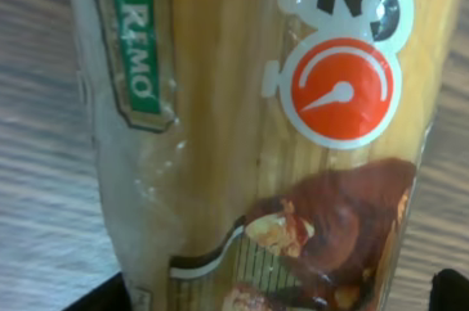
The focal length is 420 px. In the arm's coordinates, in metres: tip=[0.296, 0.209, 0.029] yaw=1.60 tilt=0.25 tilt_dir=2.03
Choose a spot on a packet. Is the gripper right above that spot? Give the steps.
Packet: at (264, 14)
Spot straight below the gripper: (292, 288)
Gap right in the picture ≈ -0.007 m
Gap up in the picture ≈ 0.060 m
Picture right, in the arm's axes = (cos(yaw), sin(yaw)) = (cos(1.60), sin(1.60)) = (-0.029, 1.000)
Picture up, in the arm's axes = (-sin(yaw), cos(yaw)) = (-1.000, -0.029)
Move = gap right × picture right + gap up × picture up = -0.007 × (-0.029, 1.000) + 0.060 × (-1.000, -0.029) = (-0.060, -0.009) m
New position = tip + move = (0.296, 0.209) + (-0.060, -0.009) = (0.236, 0.200) m
Length of the move = √((-0.060)² + (-0.009)²) = 0.061 m
Lined up (within 0.02 m)? 0.061 ≥ 0.02, so no
